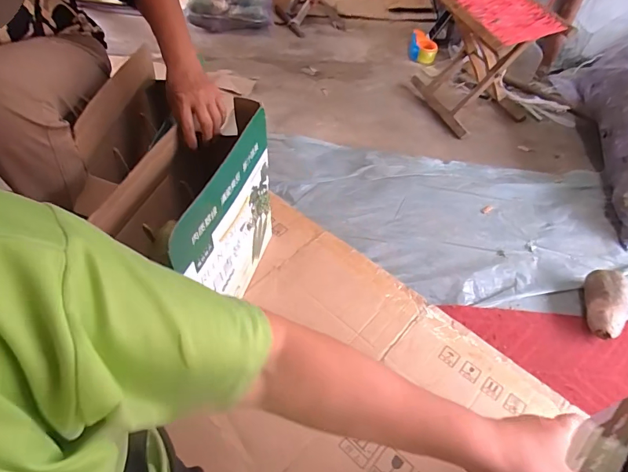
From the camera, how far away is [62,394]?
0.185 m

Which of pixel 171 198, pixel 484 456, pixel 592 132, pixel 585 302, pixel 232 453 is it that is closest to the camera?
pixel 484 456

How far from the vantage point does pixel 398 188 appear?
1.133 m

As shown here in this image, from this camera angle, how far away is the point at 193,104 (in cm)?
69.6

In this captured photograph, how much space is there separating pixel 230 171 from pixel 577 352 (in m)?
0.784

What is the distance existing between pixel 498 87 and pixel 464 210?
54.1 centimetres

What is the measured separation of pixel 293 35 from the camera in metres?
1.831

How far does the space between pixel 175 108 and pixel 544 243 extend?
90.9 cm

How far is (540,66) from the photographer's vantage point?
1502 millimetres

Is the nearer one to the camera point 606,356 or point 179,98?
point 179,98

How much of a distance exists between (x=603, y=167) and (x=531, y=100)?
0.363 meters

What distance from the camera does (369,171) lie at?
117.3 centimetres

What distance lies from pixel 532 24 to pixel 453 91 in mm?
414

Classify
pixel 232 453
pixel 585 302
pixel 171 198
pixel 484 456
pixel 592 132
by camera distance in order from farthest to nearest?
pixel 592 132 > pixel 585 302 > pixel 171 198 > pixel 232 453 > pixel 484 456

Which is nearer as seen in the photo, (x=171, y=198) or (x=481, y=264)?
(x=171, y=198)

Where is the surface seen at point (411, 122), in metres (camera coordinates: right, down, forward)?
(0.316, -0.369, 1.334)

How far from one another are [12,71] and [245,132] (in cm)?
33.8

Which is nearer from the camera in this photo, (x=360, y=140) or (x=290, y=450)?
(x=290, y=450)

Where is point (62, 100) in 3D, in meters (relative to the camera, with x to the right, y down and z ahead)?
(-0.418, -0.227, 0.682)

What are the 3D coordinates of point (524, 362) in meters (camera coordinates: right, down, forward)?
(0.425, 0.254, 0.829)

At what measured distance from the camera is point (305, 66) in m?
1.589

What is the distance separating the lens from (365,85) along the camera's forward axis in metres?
1.493

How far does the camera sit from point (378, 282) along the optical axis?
92.2cm
